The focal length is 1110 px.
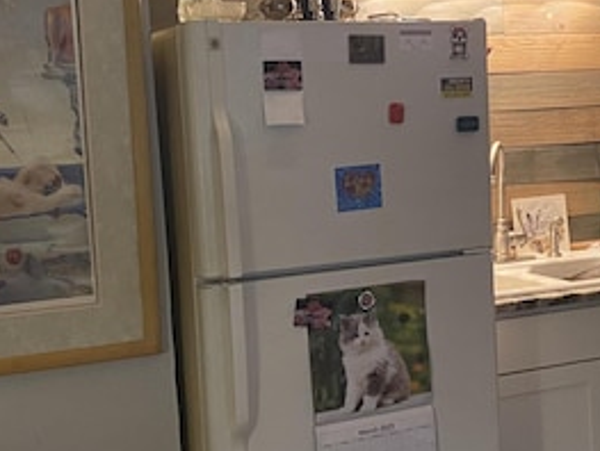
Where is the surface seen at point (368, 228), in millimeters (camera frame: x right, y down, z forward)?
(152, 8, 2435)

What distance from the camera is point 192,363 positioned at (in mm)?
2427

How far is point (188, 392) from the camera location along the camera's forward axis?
2.47 meters

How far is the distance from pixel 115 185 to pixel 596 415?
1479 mm

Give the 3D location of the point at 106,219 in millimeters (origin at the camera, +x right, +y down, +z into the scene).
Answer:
(-394, -11, 2303)

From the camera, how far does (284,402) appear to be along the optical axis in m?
2.39

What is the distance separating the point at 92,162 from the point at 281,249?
43cm

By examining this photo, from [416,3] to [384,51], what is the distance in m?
1.01

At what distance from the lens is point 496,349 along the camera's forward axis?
2.64 meters

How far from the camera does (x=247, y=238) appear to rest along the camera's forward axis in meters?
2.33

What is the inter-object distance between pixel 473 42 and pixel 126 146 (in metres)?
0.82

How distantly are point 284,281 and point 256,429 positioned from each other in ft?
1.05

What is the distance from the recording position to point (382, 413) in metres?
2.47

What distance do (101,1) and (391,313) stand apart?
0.91 meters

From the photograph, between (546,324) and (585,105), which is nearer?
(546,324)

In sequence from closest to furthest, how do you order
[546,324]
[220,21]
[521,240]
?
[220,21] < [546,324] < [521,240]

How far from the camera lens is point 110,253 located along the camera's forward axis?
231cm

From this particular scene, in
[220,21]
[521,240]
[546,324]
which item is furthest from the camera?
[521,240]

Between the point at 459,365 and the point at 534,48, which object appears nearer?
the point at 459,365

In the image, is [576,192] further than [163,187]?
Yes

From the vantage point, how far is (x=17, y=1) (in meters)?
2.21

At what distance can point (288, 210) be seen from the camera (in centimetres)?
236

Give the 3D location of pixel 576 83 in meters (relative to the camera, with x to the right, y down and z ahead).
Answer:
(0.92, -0.47, 3.64)
